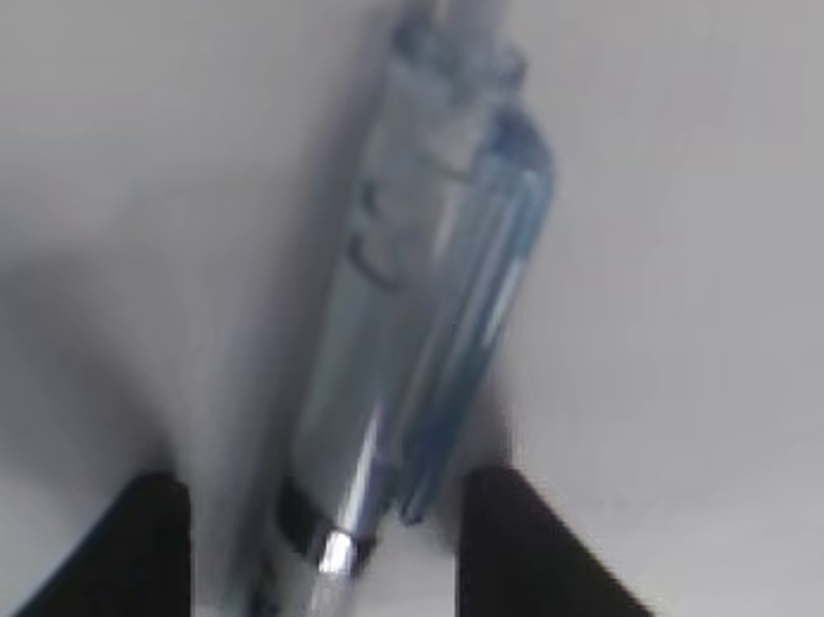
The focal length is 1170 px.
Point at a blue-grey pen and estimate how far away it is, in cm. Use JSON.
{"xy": [456, 177], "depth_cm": 9.4}
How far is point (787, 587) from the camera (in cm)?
12.3
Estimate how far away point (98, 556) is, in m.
0.097
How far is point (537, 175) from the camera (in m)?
0.095
